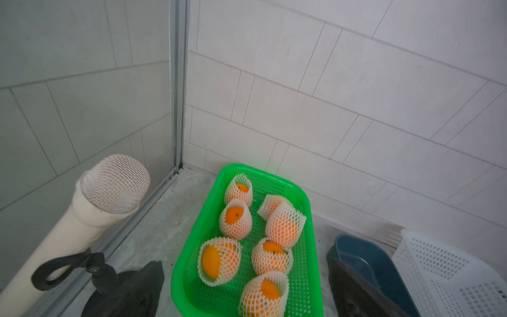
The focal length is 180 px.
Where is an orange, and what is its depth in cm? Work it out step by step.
Pixel: (235, 213)
Endpoints: (225, 221), (241, 208)
Size in pixels = √((241 - 225)² + (221 - 208)²) = 21 px
Actual size ≈ 4.6 cm
Depth = focal length × actual size / size in pixels = 180 × 4.6 / 21 = 39.4 cm
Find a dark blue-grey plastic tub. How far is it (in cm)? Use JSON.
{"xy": [352, 250], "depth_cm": 49.5}
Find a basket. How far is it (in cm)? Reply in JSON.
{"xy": [199, 299], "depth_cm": 34.3}
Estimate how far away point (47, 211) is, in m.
0.279
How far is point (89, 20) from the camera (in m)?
0.250
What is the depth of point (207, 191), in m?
0.552
